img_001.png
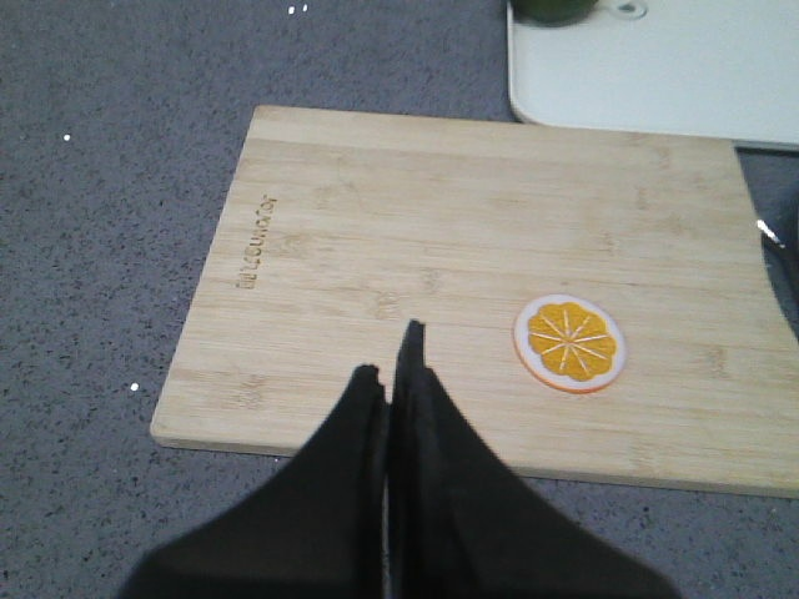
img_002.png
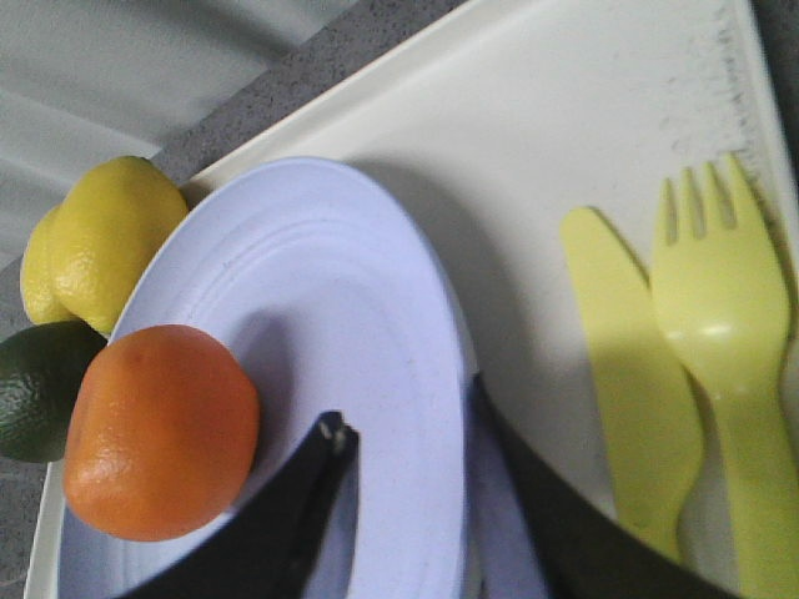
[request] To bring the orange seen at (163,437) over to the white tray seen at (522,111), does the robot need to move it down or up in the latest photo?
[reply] up
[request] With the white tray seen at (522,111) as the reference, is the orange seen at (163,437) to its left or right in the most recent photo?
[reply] left
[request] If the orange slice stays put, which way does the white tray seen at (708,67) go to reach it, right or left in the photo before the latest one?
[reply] left
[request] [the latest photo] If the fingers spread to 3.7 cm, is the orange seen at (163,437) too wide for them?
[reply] yep
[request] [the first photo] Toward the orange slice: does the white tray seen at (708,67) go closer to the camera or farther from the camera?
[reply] closer
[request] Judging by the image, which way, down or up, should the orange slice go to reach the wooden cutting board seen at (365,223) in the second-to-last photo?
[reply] up
